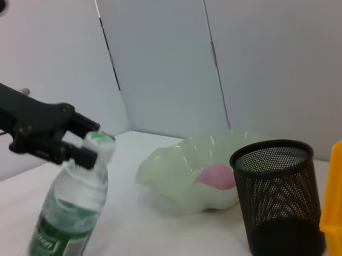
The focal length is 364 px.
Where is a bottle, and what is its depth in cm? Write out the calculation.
Pixel: (69, 214)
Endpoints: (50, 187), (102, 208)
Size in the image = √((102 - 50)² + (208 - 187)²) = 56 px
Actual size ≈ 5.9 cm
Depth = focal length · actual size / size in the image = 364 · 5.9 / 56 = 38.4 cm
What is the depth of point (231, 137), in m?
0.62
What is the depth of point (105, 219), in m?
0.54
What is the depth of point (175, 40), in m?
0.75
